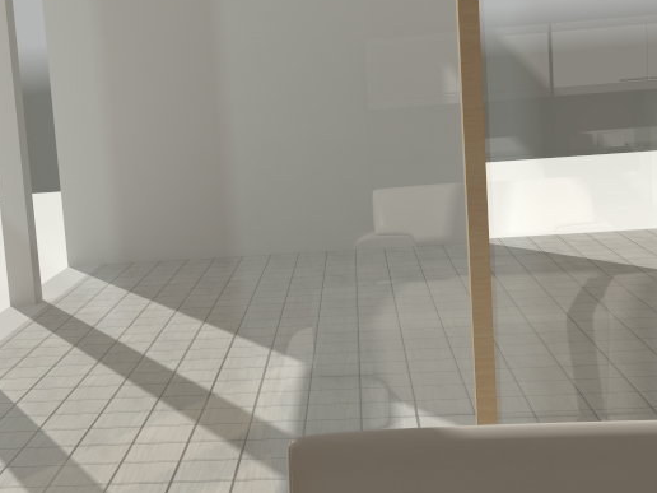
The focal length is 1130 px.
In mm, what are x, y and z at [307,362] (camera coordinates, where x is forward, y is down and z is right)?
(2974, 304, -56)

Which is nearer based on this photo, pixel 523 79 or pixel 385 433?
pixel 385 433

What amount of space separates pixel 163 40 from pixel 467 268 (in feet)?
3.18

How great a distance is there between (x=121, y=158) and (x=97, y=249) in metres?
0.25

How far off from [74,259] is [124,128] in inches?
14.7

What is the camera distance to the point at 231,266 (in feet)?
9.64

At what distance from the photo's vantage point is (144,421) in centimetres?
301

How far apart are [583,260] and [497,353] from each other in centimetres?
32

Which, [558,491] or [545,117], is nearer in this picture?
[558,491]

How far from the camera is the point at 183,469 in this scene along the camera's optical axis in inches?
119

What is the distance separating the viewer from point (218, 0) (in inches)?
112

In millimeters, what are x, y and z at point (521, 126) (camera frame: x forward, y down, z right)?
(2849, -294, 470)

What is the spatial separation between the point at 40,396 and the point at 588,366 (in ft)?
4.71

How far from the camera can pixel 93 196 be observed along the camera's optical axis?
292 centimetres

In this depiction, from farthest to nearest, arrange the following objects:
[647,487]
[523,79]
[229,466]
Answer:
1. [229,466]
2. [523,79]
3. [647,487]

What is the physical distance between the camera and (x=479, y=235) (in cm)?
289

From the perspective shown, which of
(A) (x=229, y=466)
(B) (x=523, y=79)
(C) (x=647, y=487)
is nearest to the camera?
(C) (x=647, y=487)

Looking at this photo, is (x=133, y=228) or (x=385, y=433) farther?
(x=133, y=228)

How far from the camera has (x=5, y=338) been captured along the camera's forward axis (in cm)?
298

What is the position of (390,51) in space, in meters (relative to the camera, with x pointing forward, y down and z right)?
(2.85, -0.49, 0.15)

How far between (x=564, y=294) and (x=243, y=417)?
88 cm

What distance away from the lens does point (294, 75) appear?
2862mm

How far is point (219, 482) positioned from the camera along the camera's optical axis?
9.93 feet
